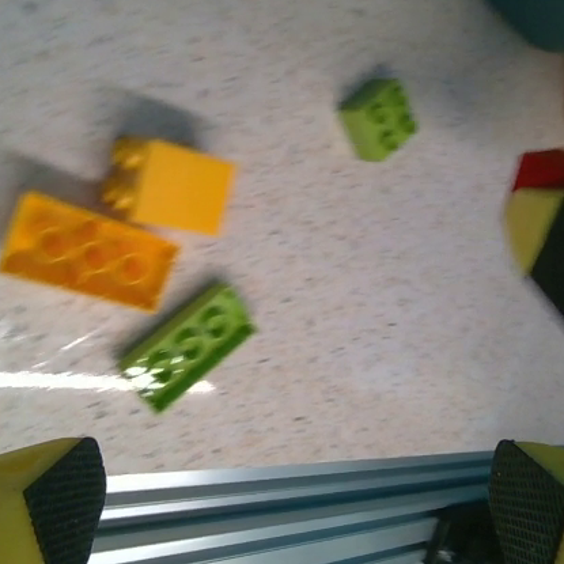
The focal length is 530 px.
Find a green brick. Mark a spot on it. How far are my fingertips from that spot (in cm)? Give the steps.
Where the fingertips would meet: pixel (296, 466), depth ≈ 9.3 cm
Green brick: pixel (212, 326), depth ≈ 25.7 cm
Ahead = object depth - fingertip depth = 25.7 - 9.3 = 16.4 cm
Right of the fingertips ≈ -3.9 cm
Down from the fingertips ≈ -0.8 cm
Total distance = √(ahead² + right² + down²) = √(16.4² + (-3.9)² + (-0.8)²) = 16.9 cm
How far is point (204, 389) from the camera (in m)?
0.275
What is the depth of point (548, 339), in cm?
46.4
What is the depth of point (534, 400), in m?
0.482
